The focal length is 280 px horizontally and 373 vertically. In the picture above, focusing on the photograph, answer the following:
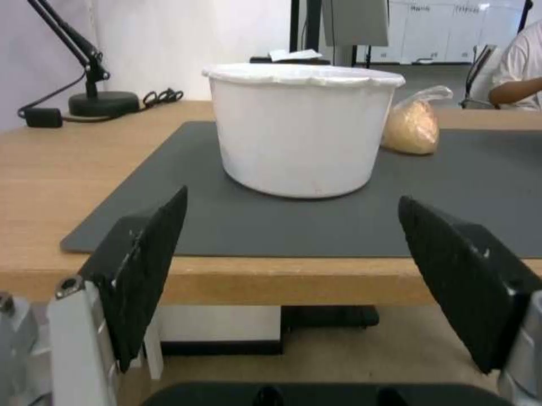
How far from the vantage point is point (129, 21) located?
753 mm

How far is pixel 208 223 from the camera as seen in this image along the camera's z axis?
0.861 ft

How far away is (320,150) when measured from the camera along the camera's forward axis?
0.885ft

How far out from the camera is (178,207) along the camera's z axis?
12.3 centimetres

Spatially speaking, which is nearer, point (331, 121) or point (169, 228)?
point (169, 228)

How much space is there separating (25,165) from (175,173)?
211 millimetres

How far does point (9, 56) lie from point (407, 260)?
3.322 feet

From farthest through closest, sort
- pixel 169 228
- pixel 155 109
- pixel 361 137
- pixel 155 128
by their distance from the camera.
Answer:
pixel 155 109 > pixel 155 128 > pixel 361 137 > pixel 169 228

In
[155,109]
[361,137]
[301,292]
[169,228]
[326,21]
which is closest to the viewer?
[169,228]

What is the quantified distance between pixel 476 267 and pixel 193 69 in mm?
825

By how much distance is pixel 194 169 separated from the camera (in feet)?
1.203

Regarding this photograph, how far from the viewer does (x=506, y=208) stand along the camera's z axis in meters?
0.310

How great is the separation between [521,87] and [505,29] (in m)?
1.575

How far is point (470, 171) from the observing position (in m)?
0.399

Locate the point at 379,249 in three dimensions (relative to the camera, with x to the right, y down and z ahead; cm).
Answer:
(9.5, 3.1, 24.1)

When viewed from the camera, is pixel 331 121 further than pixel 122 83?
No

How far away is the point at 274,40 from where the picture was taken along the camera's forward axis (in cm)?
77.9

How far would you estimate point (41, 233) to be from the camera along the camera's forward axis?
0.246m

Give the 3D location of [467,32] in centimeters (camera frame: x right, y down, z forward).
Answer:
(194.8, -126.6, 269.9)

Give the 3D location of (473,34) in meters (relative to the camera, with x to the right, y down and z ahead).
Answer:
(2.024, -1.254, 2.711)

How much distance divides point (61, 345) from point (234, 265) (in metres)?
0.161

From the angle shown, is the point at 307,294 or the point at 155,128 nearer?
the point at 307,294

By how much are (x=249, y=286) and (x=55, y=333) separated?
0.537 ft
